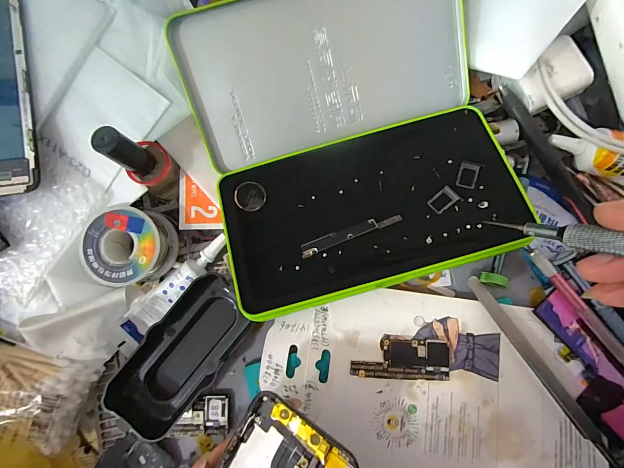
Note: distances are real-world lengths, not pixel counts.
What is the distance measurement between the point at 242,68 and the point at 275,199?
9.2cm

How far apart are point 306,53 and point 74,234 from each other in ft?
0.654

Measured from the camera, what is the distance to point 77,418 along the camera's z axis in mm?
220

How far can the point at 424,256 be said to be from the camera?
0.191 m

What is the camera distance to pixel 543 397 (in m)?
0.209

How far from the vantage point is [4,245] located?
0.667ft

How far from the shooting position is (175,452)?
8.64 inches

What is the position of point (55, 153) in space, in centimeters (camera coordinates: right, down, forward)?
(-17.8, -5.6, 21.1)

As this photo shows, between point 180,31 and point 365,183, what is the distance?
0.156 meters

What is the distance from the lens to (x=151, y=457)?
21.6 centimetres

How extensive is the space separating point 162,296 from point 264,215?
0.099 metres

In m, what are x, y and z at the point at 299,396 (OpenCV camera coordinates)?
(-0.008, 0.113, 0.212)

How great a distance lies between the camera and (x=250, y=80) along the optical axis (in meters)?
0.212

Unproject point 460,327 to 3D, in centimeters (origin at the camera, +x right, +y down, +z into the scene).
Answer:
(10.5, 6.6, 21.8)

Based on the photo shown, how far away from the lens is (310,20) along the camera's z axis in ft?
0.665

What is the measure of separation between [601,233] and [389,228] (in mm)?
101

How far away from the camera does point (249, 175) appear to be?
0.215 meters

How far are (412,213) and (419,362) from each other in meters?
0.103
